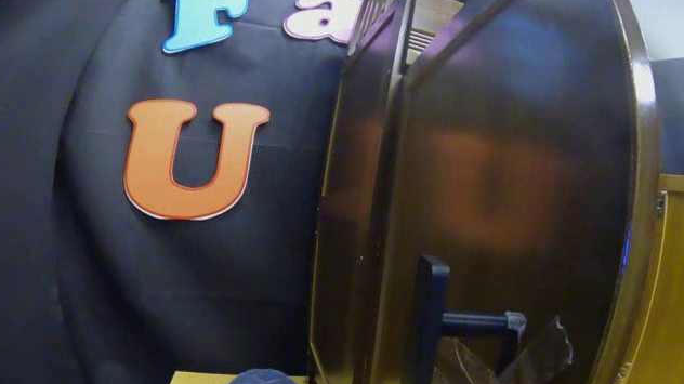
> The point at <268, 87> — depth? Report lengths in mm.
about 735mm
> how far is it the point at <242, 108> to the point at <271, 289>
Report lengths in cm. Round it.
about 44cm
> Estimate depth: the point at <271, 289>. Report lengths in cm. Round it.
about 68cm
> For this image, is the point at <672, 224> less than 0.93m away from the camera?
yes
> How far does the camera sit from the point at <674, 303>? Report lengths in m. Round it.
about 0.35m
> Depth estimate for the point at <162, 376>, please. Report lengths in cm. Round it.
about 61cm
